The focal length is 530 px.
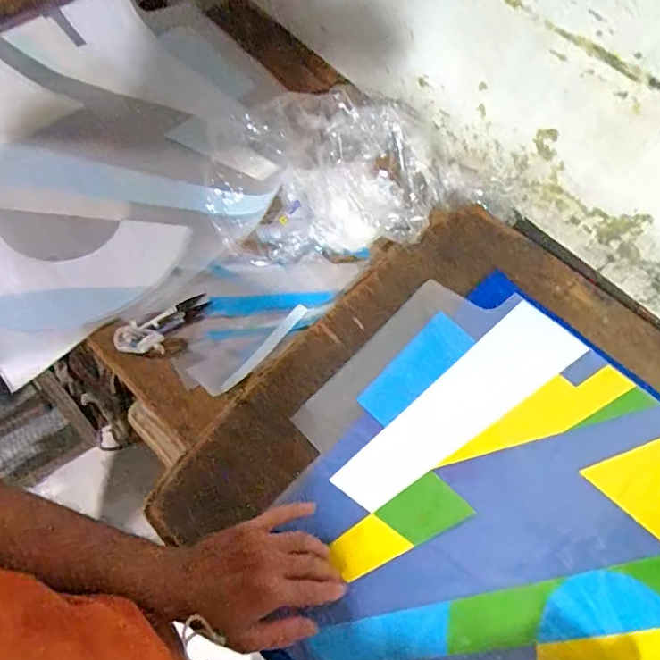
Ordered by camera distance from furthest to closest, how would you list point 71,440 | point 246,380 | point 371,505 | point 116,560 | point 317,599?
point 71,440
point 246,380
point 371,505
point 317,599
point 116,560

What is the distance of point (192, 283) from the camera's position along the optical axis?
2.297 feet

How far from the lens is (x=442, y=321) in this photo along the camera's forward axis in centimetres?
68.4

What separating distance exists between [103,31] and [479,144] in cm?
66.1

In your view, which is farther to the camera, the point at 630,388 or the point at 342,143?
the point at 342,143

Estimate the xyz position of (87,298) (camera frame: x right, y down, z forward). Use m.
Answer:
(-0.316, -0.041, 0.669)

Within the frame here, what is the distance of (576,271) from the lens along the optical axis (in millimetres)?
773

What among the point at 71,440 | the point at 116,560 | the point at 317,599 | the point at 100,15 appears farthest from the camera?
the point at 71,440

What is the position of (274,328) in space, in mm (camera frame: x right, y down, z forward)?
(-76, -3, 706)

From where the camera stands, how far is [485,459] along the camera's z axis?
628 millimetres

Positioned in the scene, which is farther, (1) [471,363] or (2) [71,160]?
(2) [71,160]

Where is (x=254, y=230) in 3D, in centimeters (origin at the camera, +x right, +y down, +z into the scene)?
(-10.9, -14.3, 74.7)

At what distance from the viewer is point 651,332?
0.74 meters

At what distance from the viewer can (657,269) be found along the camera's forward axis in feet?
2.44

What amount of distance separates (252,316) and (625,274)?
21.84 inches

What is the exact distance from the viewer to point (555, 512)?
616mm

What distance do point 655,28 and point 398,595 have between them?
646mm

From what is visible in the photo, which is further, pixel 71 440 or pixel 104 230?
pixel 71 440

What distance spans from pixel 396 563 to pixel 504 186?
0.57 meters

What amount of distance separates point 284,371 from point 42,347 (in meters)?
0.31

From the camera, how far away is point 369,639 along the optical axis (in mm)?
539

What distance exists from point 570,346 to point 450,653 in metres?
0.39

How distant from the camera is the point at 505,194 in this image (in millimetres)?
838
